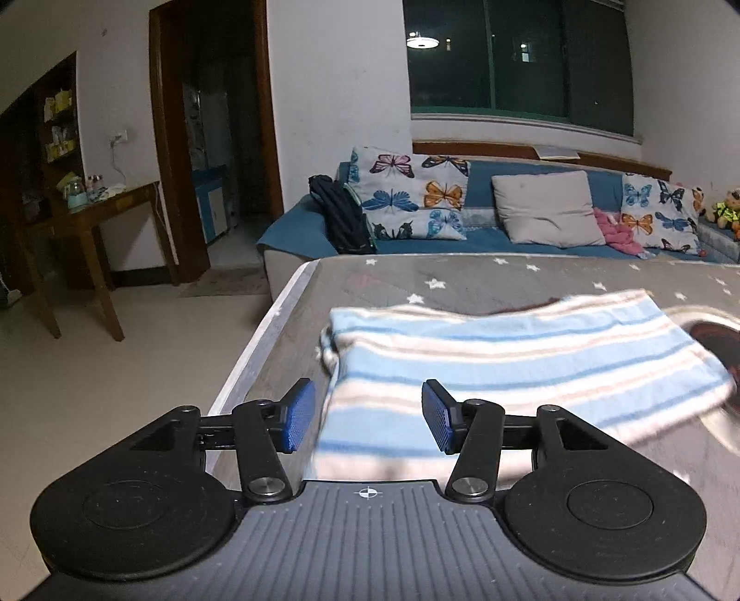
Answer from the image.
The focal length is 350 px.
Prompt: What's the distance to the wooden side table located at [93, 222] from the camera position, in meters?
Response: 1.355 meters or so.

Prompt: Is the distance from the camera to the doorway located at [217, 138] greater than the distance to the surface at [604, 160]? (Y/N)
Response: Y

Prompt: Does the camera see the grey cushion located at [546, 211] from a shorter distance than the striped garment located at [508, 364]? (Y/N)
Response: N

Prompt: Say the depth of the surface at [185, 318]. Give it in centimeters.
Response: 178.8 centimeters or so.

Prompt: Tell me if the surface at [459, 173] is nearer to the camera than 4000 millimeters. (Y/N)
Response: Y

